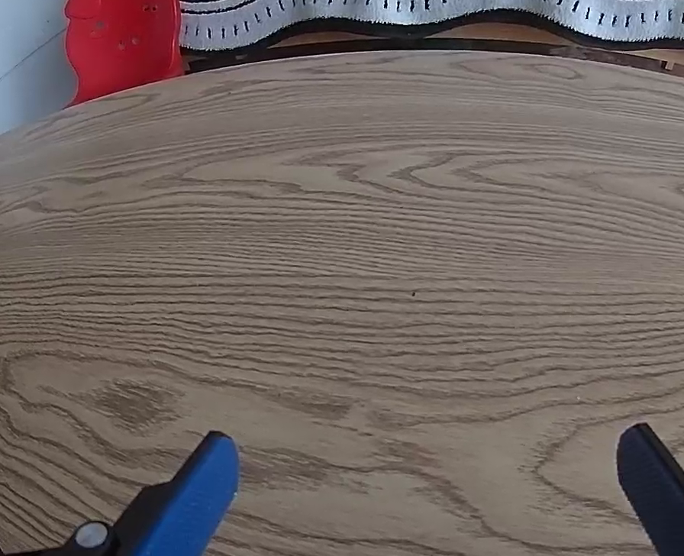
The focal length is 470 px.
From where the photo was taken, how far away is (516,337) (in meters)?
0.196

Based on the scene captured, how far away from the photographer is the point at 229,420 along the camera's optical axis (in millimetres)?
195

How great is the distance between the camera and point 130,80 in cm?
97.9

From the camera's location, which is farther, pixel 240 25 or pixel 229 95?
pixel 240 25

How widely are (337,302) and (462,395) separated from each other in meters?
0.077

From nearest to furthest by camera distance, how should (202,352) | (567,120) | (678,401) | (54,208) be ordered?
(678,401)
(202,352)
(567,120)
(54,208)

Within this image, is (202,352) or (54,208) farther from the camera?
(54,208)

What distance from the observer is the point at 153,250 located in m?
0.284

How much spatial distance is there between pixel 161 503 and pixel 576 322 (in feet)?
0.605

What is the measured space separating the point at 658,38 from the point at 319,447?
0.998 metres

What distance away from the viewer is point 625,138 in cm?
28.2

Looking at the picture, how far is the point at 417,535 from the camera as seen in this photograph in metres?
0.149

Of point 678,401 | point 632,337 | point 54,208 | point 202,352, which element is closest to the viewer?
point 678,401

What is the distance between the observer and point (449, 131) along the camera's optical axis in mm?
311

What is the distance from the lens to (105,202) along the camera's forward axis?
0.335 m

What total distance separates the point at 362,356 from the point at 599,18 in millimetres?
894

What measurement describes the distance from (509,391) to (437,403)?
0.099 ft

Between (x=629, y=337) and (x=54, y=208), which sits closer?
(x=629, y=337)

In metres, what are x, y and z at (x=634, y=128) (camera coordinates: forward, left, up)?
(0.290, -0.213, 0.117)

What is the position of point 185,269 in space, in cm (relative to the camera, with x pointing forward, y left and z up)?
(26.3, 9.1, 0.5)

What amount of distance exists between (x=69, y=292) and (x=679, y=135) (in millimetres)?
451

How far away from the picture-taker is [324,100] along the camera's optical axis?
0.371m

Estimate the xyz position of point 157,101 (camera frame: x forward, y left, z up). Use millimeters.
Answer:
(448, 201, 184)
